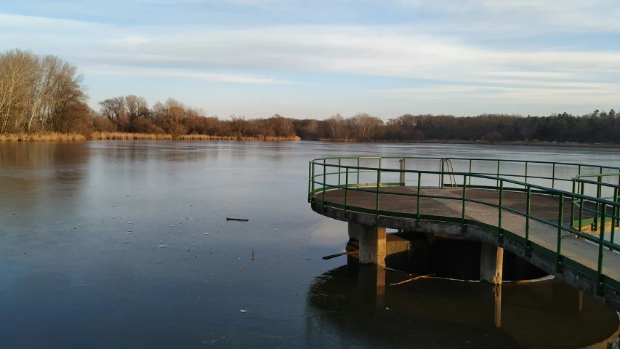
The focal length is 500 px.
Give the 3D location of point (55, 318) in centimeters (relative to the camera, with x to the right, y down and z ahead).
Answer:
(-342, 194, 667)

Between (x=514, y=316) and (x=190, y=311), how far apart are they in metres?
4.85

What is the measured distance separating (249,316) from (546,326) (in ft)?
14.1

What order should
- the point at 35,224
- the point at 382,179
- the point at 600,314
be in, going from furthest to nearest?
the point at 382,179
the point at 35,224
the point at 600,314

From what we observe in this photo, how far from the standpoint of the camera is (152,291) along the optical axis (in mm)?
7824

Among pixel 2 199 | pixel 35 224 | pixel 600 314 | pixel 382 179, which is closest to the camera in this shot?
pixel 600 314

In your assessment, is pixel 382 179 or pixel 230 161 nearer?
pixel 382 179

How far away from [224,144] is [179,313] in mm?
69318

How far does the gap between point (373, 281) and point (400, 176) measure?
611 centimetres

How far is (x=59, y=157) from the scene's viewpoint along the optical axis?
34.7 metres

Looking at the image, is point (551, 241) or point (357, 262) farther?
point (357, 262)

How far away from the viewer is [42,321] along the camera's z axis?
259 inches

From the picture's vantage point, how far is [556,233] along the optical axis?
7.67 meters

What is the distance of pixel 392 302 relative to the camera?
7.94m

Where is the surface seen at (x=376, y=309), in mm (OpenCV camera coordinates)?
(1013, 2065, 7605)

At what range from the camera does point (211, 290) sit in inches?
315

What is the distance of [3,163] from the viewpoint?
27.6m

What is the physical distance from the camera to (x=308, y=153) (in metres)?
50.6

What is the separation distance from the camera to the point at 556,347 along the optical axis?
21.2 feet

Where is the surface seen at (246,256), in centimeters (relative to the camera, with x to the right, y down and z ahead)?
(-129, 166, 1010)

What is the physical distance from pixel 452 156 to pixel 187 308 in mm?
41801

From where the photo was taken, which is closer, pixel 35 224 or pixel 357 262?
pixel 357 262

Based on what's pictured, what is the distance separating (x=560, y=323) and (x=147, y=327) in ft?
19.4
